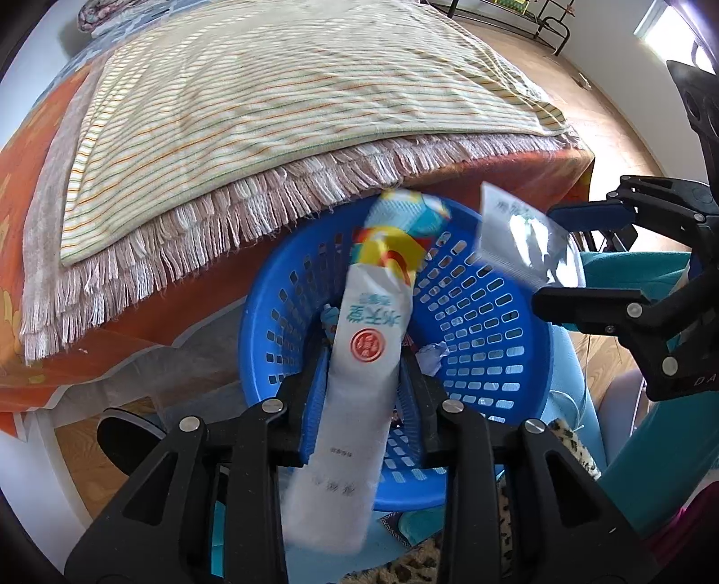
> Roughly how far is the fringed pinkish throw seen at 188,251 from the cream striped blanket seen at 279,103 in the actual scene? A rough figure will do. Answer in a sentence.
The Euclidean distance from the fringed pinkish throw seen at 188,251 to the cream striped blanket seen at 279,103 measures 5 inches.
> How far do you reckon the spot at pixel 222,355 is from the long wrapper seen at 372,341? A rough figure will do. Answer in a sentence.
Measured in 3D, the distance from the spot at pixel 222,355 to the long wrapper seen at 372,341 is 15 inches.
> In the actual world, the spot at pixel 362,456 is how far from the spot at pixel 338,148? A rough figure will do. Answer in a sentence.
Taking depth into account, the spot at pixel 362,456 and the spot at pixel 338,148 are 7 inches apart.
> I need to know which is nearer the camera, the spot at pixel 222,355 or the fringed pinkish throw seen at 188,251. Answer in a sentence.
Between the spot at pixel 222,355 and the fringed pinkish throw seen at 188,251, the lens is nearest to the fringed pinkish throw seen at 188,251.
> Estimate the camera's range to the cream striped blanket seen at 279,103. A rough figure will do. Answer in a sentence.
From the lens, the cream striped blanket seen at 279,103 is about 6 inches away.
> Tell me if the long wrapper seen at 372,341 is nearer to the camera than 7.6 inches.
yes
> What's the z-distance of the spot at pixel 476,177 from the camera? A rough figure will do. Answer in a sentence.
The picture puts the spot at pixel 476,177 at a depth of 8 inches.
